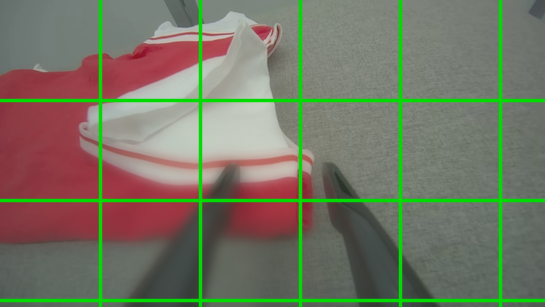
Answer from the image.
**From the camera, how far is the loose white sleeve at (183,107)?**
approximately 5.5 in

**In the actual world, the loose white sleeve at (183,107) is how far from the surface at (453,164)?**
approximately 6.7 in

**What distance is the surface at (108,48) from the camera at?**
approximately 24.1 in

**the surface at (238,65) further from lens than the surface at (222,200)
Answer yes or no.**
yes

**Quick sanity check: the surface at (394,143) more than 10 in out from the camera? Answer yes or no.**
no

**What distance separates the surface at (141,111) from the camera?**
approximately 5.2 in

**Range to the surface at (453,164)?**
approximately 4.7 in

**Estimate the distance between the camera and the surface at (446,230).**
approximately 4.1 in

